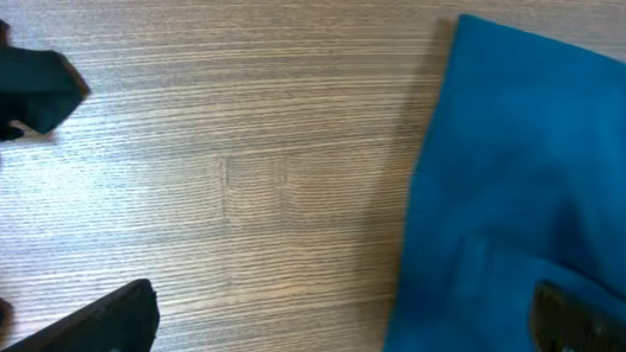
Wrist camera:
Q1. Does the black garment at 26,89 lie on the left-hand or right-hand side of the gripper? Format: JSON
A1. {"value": "left"}

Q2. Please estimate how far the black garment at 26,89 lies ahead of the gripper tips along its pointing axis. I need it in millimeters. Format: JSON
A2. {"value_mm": 131}

